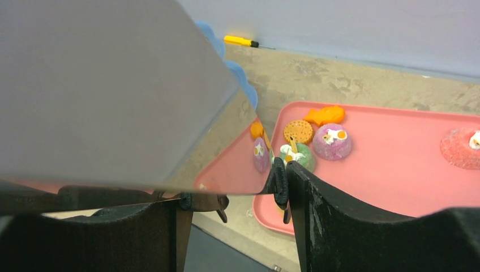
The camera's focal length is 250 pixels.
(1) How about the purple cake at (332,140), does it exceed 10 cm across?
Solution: no
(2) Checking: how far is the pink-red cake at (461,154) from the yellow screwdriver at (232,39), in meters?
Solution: 0.497
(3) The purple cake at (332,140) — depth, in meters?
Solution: 0.343
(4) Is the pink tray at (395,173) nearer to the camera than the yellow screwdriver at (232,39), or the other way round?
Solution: pink tray
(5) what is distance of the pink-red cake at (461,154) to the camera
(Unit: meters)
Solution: 0.308
